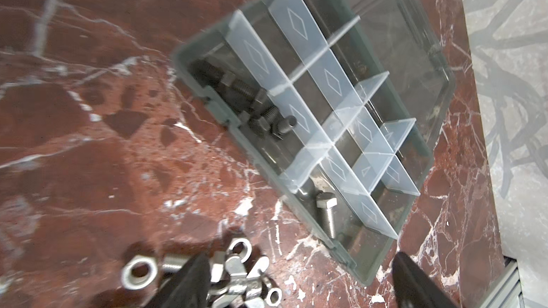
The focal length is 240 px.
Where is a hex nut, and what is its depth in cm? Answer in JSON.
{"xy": [132, 283], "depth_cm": 19.0}
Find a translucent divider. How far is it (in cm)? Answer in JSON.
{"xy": [397, 181], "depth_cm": 32.6}
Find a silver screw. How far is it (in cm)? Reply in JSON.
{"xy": [327, 200], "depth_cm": 27.5}
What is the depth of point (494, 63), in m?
0.55
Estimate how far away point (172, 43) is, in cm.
22.7
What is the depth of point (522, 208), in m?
0.55
